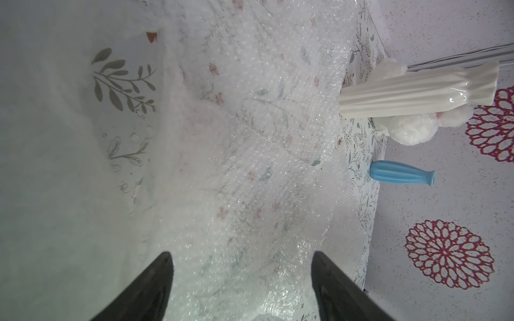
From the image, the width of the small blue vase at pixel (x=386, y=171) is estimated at 50 mm.
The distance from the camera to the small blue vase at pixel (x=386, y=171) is 487 mm.
